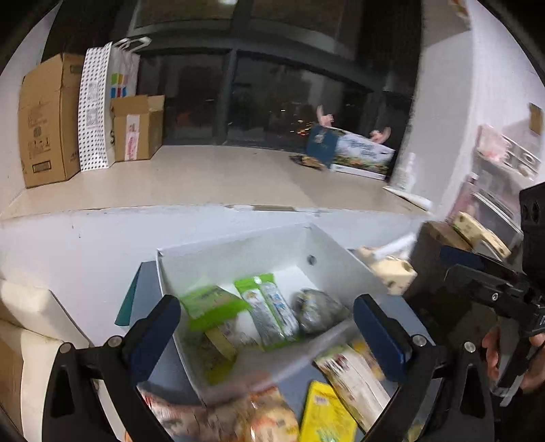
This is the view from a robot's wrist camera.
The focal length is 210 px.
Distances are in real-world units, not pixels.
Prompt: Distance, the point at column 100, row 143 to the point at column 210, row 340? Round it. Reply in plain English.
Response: The straight-line distance between the point at column 100, row 143 and the point at column 210, row 340 is 0.61 meters.

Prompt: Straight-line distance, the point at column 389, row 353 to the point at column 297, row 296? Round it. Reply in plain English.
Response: Straight-line distance, the point at column 389, row 353 to the point at column 297, row 296: 0.32 meters.

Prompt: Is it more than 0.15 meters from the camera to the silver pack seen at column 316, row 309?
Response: yes

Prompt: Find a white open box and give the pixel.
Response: column 238, row 251

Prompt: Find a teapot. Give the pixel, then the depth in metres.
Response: I can't see the teapot here.

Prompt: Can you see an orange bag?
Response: yes

